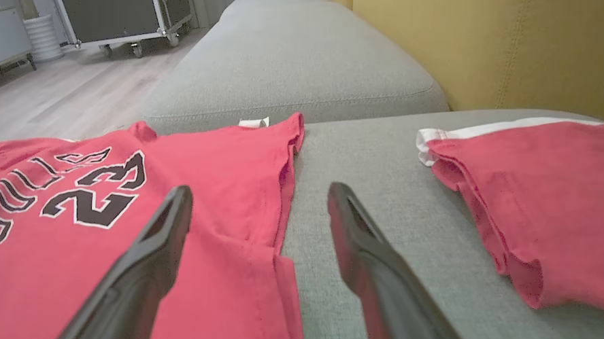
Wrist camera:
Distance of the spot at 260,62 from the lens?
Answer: ~65.0 centimeters
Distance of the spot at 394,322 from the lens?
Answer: ~6.9 centimeters
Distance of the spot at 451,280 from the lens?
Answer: ~19.4 centimeters
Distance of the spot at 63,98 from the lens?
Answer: ~173.0 centimeters
